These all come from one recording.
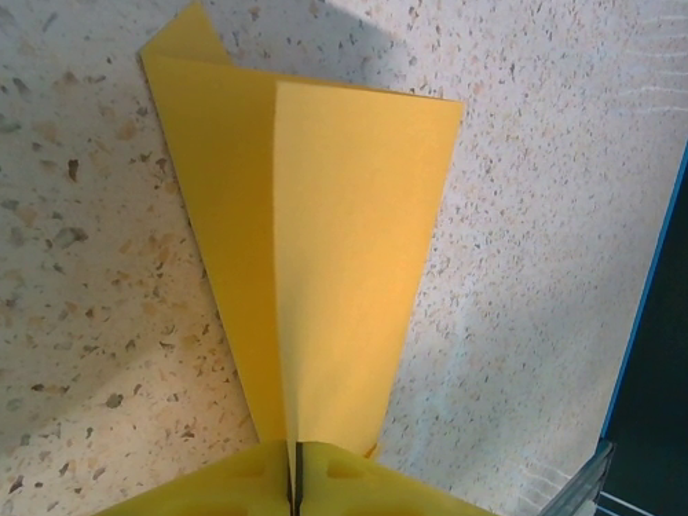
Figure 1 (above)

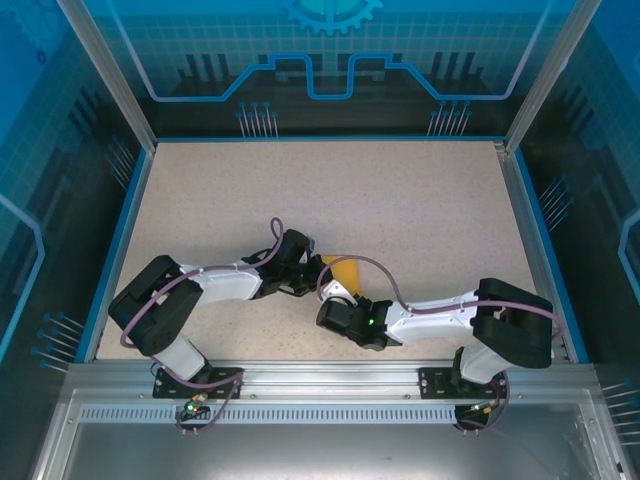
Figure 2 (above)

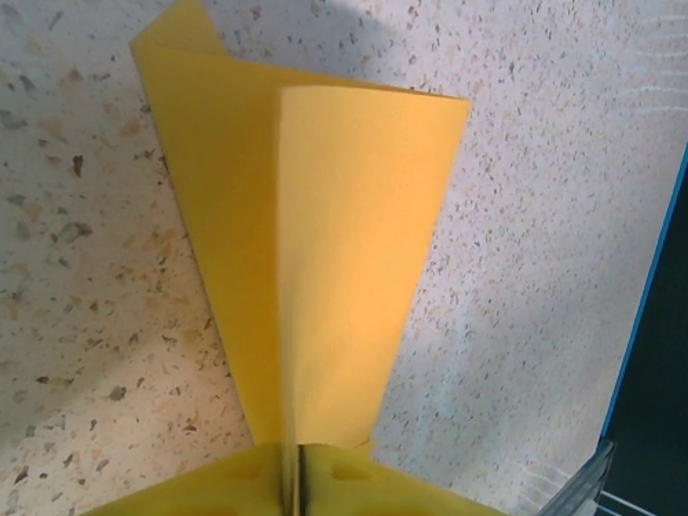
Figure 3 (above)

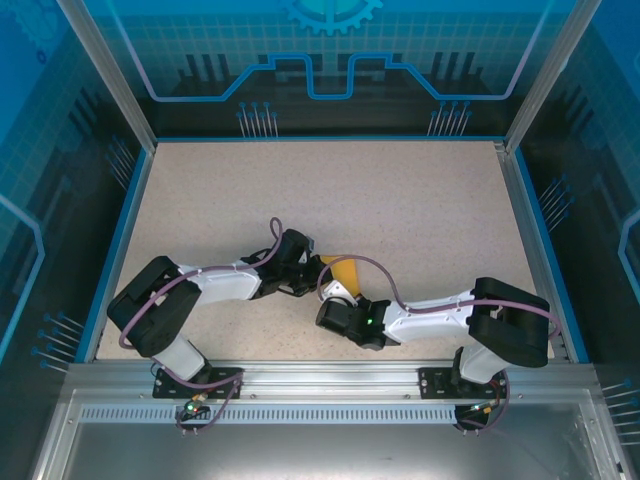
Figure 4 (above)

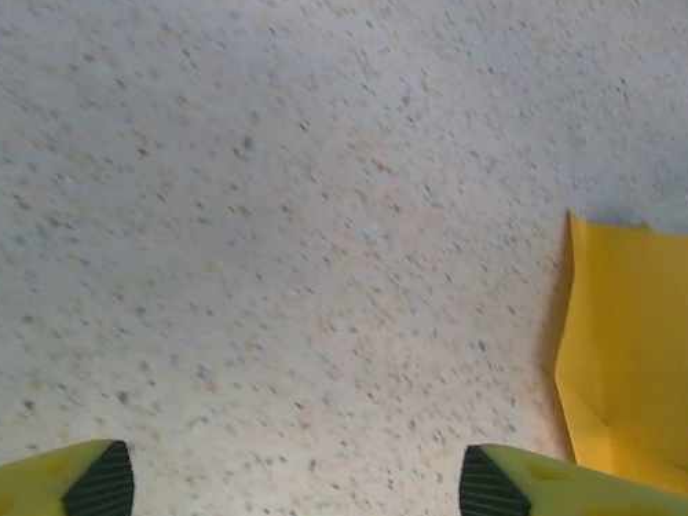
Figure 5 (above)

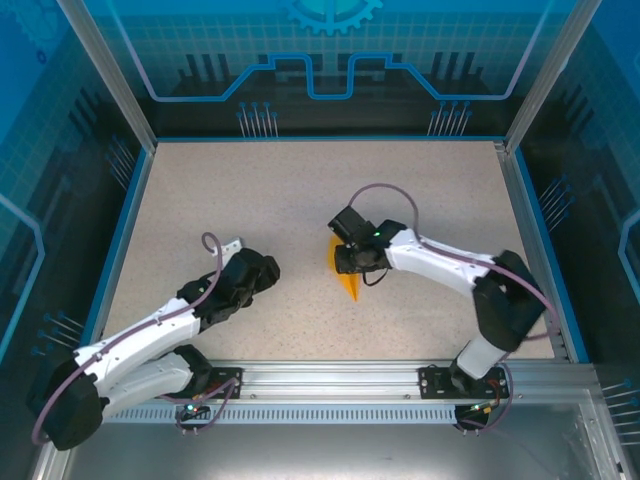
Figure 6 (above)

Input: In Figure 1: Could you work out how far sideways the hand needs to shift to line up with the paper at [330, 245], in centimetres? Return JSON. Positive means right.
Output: {"right_cm": 0.9}
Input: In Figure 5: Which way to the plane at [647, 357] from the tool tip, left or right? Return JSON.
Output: {"answer": "right"}
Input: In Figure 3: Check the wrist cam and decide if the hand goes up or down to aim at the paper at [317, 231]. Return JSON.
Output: {"answer": "up"}
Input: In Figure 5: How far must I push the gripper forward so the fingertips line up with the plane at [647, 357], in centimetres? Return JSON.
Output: {"answer_cm": 13.8}
